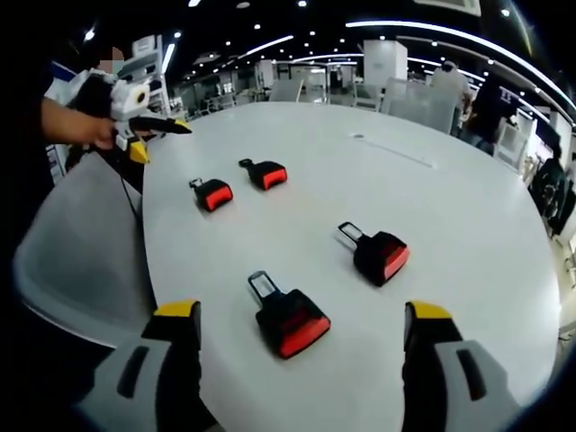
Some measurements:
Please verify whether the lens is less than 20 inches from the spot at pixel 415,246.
yes

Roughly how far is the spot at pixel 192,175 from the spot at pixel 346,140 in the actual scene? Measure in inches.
16.7 inches

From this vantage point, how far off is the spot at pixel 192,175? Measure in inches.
16.0 inches

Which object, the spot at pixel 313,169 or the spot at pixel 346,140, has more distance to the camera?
the spot at pixel 346,140

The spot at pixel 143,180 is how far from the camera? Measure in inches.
17.7 inches

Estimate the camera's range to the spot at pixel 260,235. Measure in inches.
9.5 inches

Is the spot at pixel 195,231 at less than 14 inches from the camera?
yes

